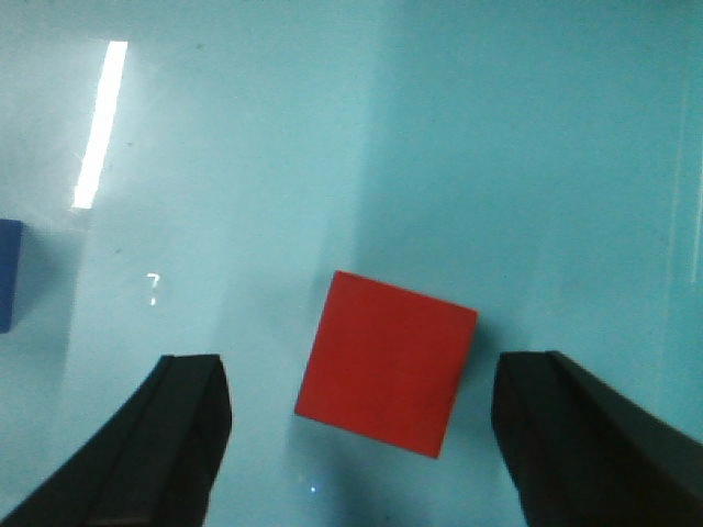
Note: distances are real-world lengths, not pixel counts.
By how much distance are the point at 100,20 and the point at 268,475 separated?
15.7 centimetres

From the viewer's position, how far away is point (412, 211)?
17.3 centimetres

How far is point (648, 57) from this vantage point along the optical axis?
175mm

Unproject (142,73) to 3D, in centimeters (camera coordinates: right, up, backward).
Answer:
(-6.8, 5.7, -18.0)

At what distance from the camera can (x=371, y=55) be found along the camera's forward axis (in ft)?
0.583

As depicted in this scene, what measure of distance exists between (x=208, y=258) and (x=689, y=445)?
13.5 cm

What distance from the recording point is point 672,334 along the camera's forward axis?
0.542ft

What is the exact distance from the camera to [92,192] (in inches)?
6.93

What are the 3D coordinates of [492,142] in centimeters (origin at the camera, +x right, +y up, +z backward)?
(4.5, 3.3, -17.4)

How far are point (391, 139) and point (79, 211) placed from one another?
0.337ft

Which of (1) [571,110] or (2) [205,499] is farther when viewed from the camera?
(1) [571,110]

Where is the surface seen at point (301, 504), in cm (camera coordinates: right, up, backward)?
(-1.5, -7.8, -16.5)

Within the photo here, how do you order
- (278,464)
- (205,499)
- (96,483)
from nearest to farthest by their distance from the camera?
(96,483) → (205,499) → (278,464)

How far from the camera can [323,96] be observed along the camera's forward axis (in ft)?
0.581

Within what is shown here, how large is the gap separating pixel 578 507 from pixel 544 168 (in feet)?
0.391

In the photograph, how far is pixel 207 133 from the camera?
0.177m

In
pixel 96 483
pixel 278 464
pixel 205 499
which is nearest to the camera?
pixel 96 483

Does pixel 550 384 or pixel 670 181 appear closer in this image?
pixel 550 384

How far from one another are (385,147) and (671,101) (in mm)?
92

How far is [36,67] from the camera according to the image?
0.181 m

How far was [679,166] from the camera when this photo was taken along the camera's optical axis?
0.171 metres

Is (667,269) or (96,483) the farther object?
(667,269)

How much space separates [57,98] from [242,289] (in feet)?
0.289
